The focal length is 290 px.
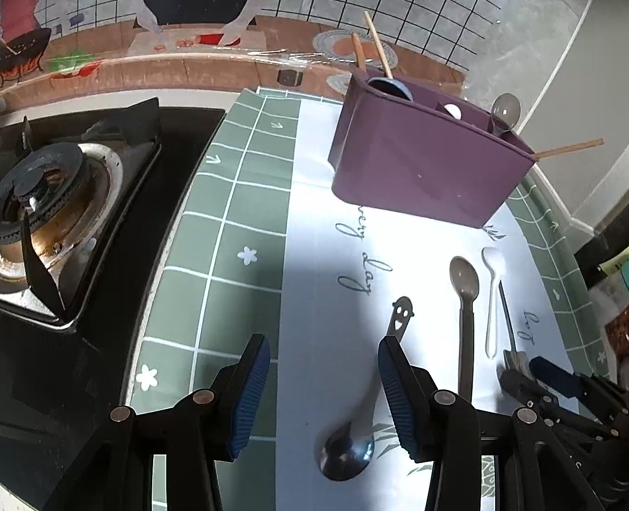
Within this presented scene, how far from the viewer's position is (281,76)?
1.112 ft

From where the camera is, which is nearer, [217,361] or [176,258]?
[217,361]

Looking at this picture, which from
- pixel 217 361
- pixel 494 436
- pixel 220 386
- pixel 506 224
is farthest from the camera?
pixel 506 224

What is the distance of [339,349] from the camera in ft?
0.573

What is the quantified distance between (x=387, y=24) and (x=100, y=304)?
1.405 feet

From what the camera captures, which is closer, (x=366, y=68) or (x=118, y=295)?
(x=118, y=295)

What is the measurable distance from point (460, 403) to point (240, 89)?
422 millimetres

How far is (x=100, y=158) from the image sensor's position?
0.717 feet

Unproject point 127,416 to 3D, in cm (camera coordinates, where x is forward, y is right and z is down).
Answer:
(6.0, -5.3, 4.5)

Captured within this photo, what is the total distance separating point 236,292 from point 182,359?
5.5 cm

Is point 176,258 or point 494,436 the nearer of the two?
point 494,436

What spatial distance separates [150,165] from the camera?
0.740ft

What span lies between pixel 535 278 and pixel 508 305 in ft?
0.264

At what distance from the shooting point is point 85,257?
15.5 cm

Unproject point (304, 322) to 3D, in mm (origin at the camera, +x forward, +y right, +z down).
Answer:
(181, -7, 42)

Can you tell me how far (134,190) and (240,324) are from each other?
0.147 m

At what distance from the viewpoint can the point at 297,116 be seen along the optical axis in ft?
1.100

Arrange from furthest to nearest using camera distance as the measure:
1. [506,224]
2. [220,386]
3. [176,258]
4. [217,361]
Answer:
[506,224]
[176,258]
[217,361]
[220,386]

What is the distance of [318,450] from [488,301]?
0.633 ft

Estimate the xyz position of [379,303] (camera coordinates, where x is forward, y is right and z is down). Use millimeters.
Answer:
(201, 46, 34)

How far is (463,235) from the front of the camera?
0.271 m

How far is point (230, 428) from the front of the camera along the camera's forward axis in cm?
6.5

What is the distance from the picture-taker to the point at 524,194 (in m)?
0.357
